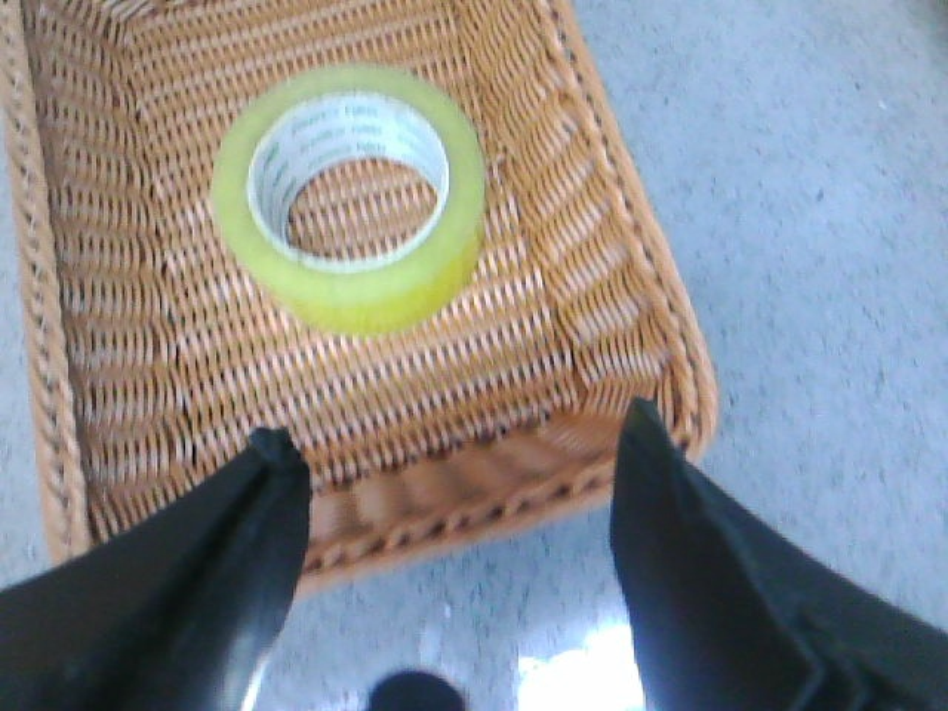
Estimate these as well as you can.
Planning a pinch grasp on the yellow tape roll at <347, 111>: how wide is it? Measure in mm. Roughly 111 mm.
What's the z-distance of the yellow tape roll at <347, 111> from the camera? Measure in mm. Roughly 319 mm.
